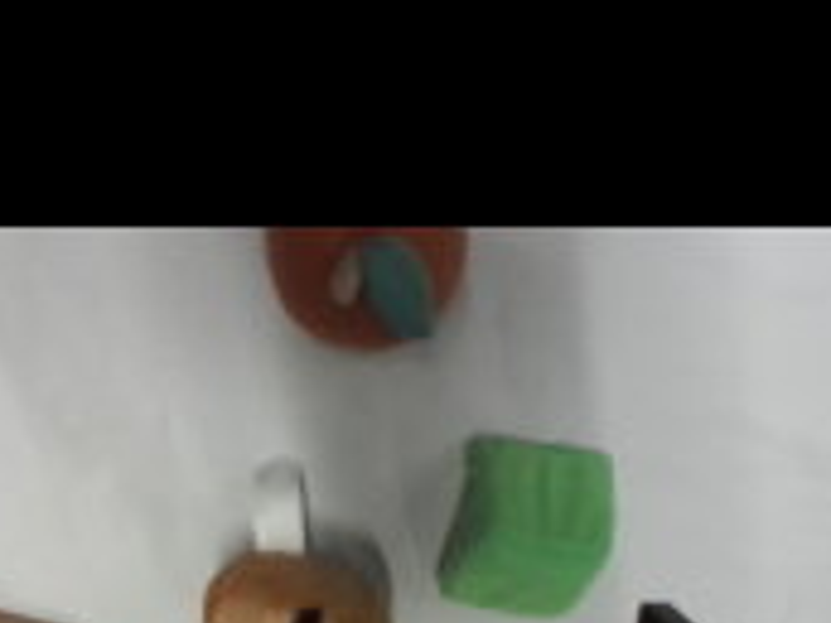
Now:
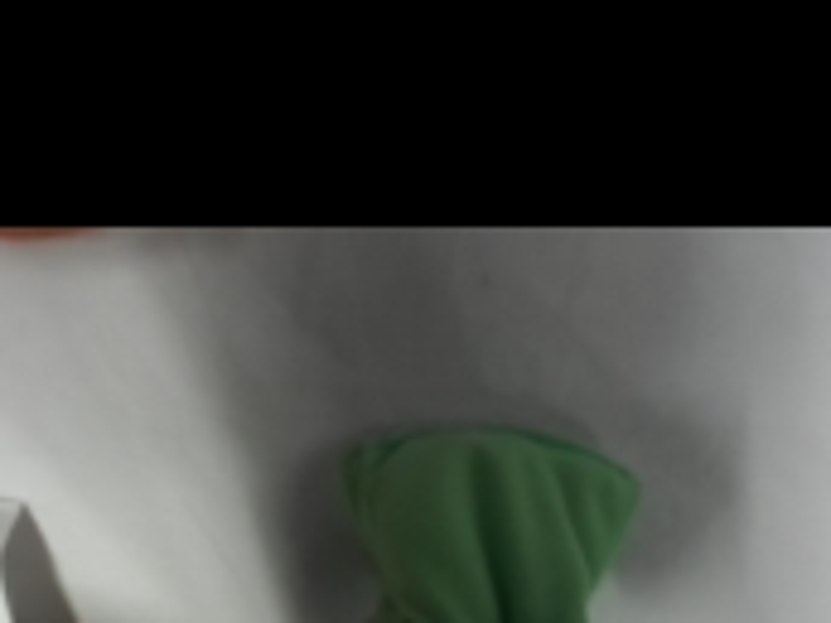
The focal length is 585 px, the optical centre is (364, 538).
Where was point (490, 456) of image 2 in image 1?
[527, 459]
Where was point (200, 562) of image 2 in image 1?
[377, 502]
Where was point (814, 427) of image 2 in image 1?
[669, 463]
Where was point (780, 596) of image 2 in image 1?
[654, 545]
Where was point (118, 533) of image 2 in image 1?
[340, 483]
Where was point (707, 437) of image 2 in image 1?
[621, 463]
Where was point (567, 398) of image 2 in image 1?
[559, 439]
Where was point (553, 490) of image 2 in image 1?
[552, 476]
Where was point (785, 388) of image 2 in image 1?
[656, 444]
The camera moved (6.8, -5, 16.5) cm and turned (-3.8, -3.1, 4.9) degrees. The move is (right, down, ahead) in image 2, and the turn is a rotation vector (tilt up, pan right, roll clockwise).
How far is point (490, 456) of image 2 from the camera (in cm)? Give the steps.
Match in image 1: (527, 459)
Lens distortion: small
With the camera's turn undone = (527, 459) rotated by (3.8, 3.1, -4.9) degrees = (555, 402)
Disparity in x = 555 - 490 = 65 px
Pixels from centre = 555 - 364 = 191 px
Depth = (focal length * move right - pixels from centre * move ahead) / disparity = (585 * 6.8 - 191 * 16.5) / 65 = (3978 - 3151.5) / 65 = 826.5 / 65 = 12.7 cm
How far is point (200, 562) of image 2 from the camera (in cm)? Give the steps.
Match in image 1: (377, 502)
Lens distortion: small
With the camera's turn undone = (377, 502) rotated by (3.8, 3.1, -4.9) degrees = (404, 460)
Disparity in x = 404 - 200 = 204 px
Pixels from centre = 404 - 364 = 40 px
Depth = (focal length * move right - pixels from centre * move ahead) / disparity = (585 * 6.8 - 40 * 16.5) / 204 = (3978 - 660) / 204 = 3318 / 204 = 16.3 cm
